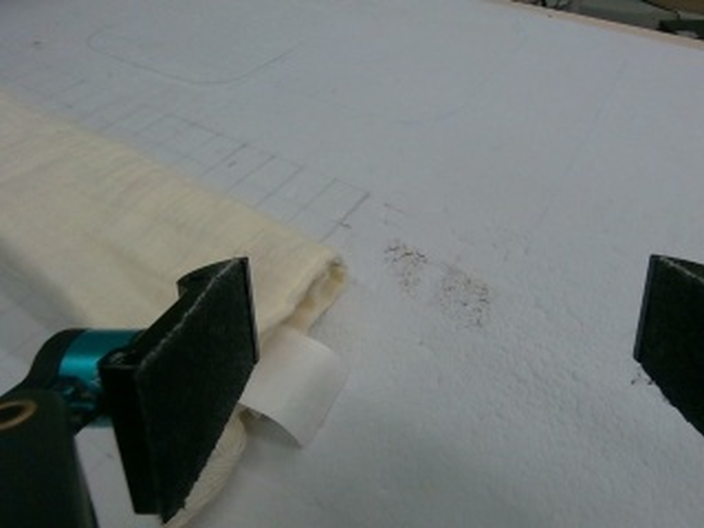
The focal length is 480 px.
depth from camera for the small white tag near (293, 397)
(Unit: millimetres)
156 mm.
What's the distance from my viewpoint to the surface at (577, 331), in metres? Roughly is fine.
0.17 m.
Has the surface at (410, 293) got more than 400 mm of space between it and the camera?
No.
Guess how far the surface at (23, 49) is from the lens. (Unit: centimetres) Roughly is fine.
35 cm.
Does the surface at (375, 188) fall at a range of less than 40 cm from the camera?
Yes.
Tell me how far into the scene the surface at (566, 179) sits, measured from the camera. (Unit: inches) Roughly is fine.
9 in.
